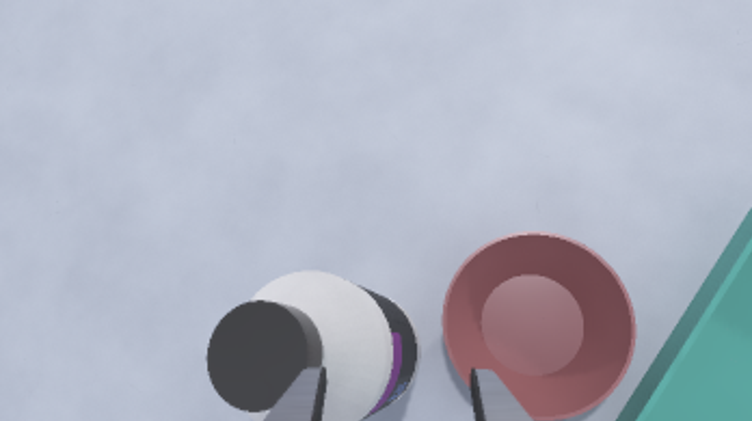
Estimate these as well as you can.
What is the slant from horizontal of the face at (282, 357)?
0°

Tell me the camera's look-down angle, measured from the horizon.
71°

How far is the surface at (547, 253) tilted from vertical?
32°

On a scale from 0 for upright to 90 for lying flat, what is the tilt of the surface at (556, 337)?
90°

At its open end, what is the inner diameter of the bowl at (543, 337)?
0.078 m

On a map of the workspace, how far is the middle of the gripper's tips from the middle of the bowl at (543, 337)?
0.041 m

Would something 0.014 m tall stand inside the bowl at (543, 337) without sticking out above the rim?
Yes

